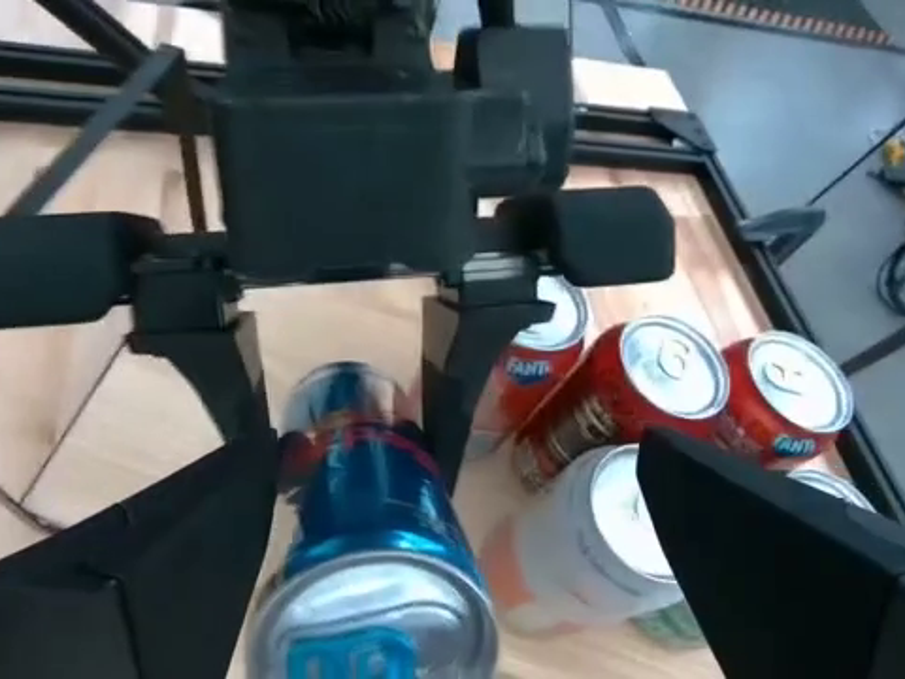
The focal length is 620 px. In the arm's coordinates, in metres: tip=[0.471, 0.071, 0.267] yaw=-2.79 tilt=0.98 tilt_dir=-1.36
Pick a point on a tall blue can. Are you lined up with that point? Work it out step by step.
Tall blue can: pixel (378, 606)
Going straight down, the gripper lands at: (326, 657)
Error right in the picture ≈ -0.012 m (as if seen from straight overhead; perspective puts the point's pixel right of the landing spot)
Error up in the picture ≈ -0.023 m (as if seen from straight overhead; perspective puts the point's pixel above the landing spot)
Picture right, in the arm's axes = (cos(yaw), sin(yaw)) = (cos(-2.79), sin(-2.79)) = (-0.939, -0.344)
Picture up, in the arm's axes = (-sin(yaw), cos(yaw)) = (0.344, -0.939)
Move = error right × picture right + error up × picture up = -0.012 × (-0.939, -0.344) + (-0.023) × (0.344, -0.939) = (0.003, 0.026) m
New position = tip + move = (0.471, 0.071) + (0.003, 0.026) = (0.474, 0.097) m
Length of the move = √(0.003² + 0.026²) = 0.026 m
Lined up (within 0.02 m)? 0.026 ≥ 0.02, so no
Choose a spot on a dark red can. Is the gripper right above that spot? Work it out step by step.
Dark red can: pixel (649, 380)
Going straight down, the gripper lands at: (326, 657)
Error right in the picture ≈ 0.120 m
Error up in the picture ≈ 0.093 m
Picture right, in the arm's axes = (cos(yaw), sin(yaw)) = (cos(-2.79), sin(-2.79)) = (-0.939, -0.344)
Picture up, in the arm's axes = (-sin(yaw), cos(yaw)) = (0.344, -0.939)
Move = error right × picture right + error up × picture up = 0.120 × (-0.939, -0.344) + 0.093 × (0.344, -0.939) = (-0.081, -0.129) m
New position = tip + move = (0.471, 0.071) + (-0.081, -0.129) = (0.390, -0.058) m
Length of the move = √((-0.081)² + (-0.129)²) = 0.152 m
Lined up (within 0.02 m)? 0.152 ≥ 0.02, so no
